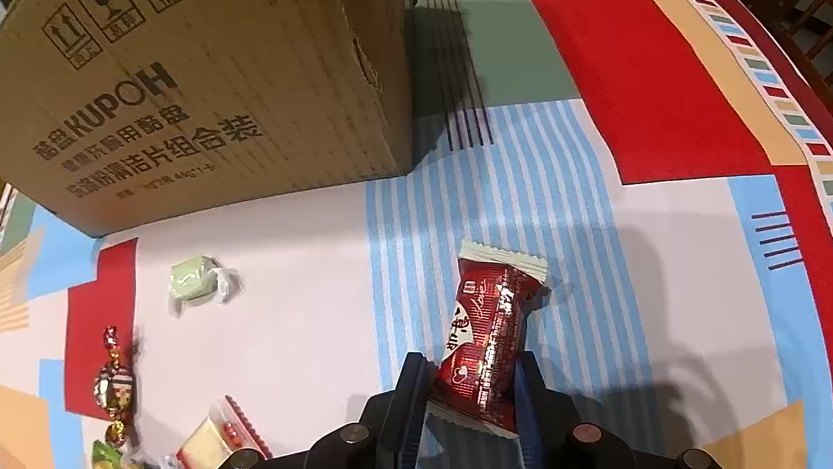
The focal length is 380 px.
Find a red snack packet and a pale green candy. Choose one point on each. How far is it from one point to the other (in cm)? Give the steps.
Red snack packet: pixel (498, 280), depth ≈ 11.9 cm
Pale green candy: pixel (191, 280), depth ≈ 13.7 cm
Difference in the image plane ≈ 13.6 cm
Depth difference = 13.7 - 11.9 = 1.8 cm
Straight-line distance = sqrt(difference in the image plane^2 + depth difference^2) = sqrt(13.6^2 + 1.8^2) = 13.7 cm
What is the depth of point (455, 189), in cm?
15.4
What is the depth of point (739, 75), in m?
0.181
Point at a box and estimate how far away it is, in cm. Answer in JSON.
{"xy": [205, 44], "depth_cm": 7.0}
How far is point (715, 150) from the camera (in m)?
0.158
